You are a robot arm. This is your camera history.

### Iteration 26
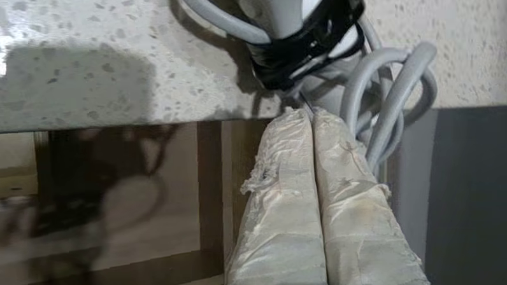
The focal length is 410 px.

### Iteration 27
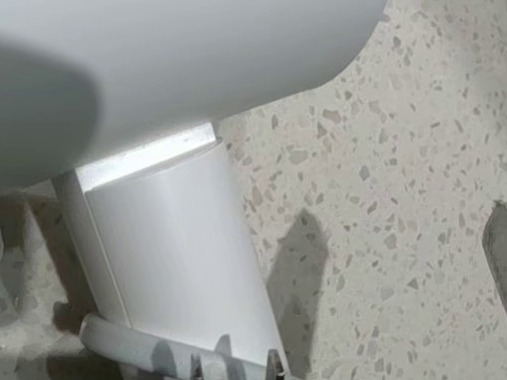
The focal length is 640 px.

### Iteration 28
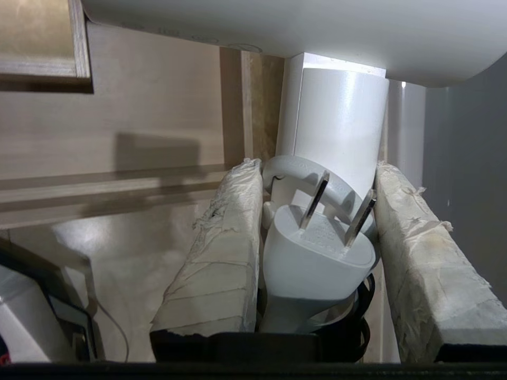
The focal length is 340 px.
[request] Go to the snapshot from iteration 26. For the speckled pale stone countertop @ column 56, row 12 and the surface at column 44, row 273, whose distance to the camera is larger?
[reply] The surface at column 44, row 273.
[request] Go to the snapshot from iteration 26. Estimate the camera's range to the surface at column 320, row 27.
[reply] 0.149 m.
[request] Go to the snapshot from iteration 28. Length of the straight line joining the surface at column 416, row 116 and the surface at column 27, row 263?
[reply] 0.802 m.
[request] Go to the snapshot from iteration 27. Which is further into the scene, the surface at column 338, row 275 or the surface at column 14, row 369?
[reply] The surface at column 338, row 275.
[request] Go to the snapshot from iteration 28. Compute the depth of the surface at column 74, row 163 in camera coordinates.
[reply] 0.650 m.
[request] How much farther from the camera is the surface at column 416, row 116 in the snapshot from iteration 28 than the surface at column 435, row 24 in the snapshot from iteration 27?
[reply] 0.322 m.
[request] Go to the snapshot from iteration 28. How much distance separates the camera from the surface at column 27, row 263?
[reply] 0.742 m.
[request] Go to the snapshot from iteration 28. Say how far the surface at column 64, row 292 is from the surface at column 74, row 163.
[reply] 0.368 m.
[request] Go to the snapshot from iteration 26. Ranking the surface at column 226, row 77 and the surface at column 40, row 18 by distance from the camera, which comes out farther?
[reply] The surface at column 226, row 77.
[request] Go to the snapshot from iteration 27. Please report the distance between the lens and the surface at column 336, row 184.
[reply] 0.190 m.
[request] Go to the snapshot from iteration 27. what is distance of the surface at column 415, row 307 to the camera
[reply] 0.206 m.
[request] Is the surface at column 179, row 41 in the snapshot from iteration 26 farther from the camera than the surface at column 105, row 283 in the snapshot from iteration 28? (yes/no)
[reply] No.
